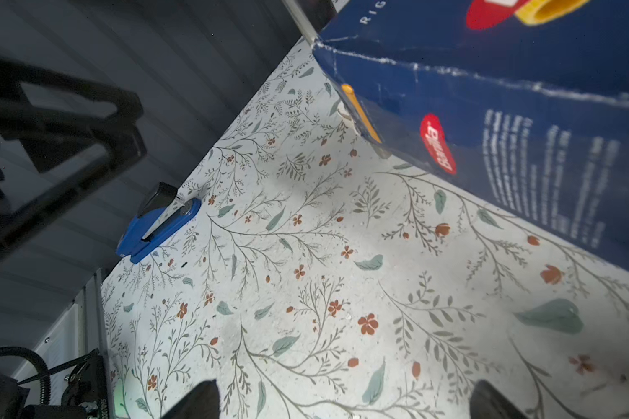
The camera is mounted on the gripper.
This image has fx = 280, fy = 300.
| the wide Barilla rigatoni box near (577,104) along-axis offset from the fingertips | 2.0 cm |
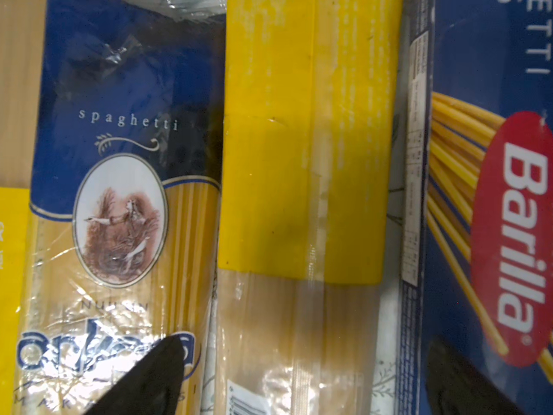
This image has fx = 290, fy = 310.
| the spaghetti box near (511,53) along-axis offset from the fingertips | 5.0 cm |
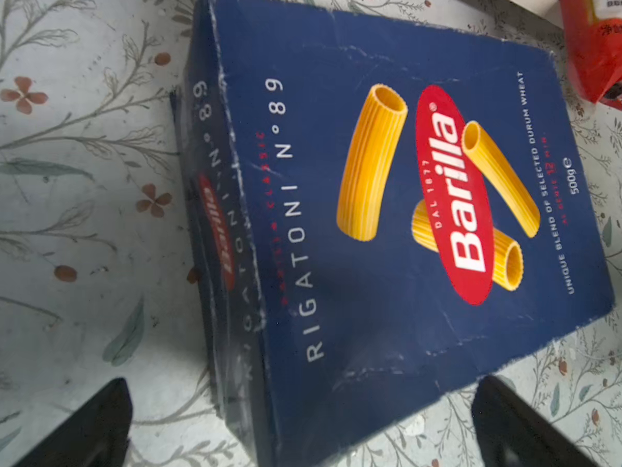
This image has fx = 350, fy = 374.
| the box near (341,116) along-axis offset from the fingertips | 6.5 cm |
